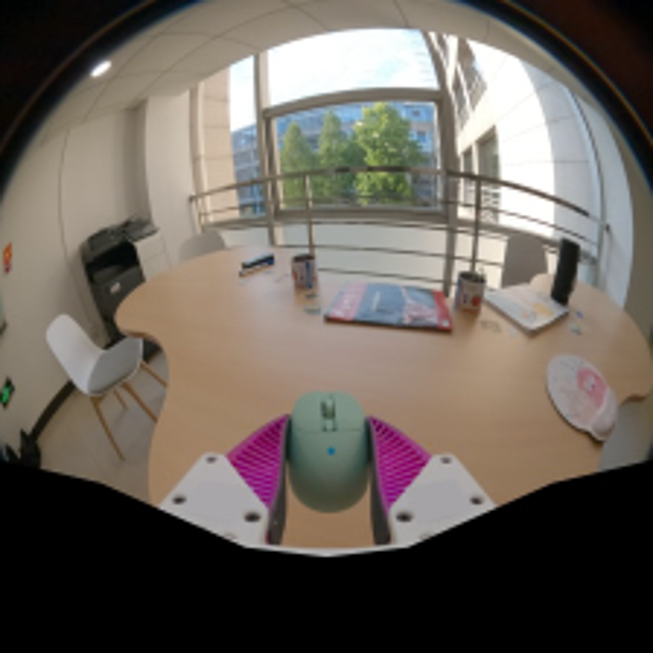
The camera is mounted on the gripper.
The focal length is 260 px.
is pixel x=333, y=243 more distant from the lens than pixel x=357, y=173
Answer: yes
What's the depth to pixel x=319, y=386, in m? Round it. Just the number.
Answer: 0.4
Depth reading at pixel x=362, y=322, in m? Round it. Just the number.
Answer: 0.5
At what distance from the camera does pixel x=301, y=173 appear, in m? Round it. Just the number.
Answer: 1.8
Say the depth of pixel x=360, y=170. Use m. Round it. Just the number.
Answer: 1.6
